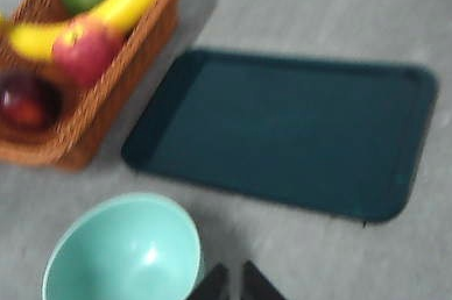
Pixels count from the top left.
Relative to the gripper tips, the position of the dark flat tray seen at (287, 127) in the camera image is higher.
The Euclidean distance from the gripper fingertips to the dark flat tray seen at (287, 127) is 35.9 cm.
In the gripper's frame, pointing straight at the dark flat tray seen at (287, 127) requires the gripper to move down.
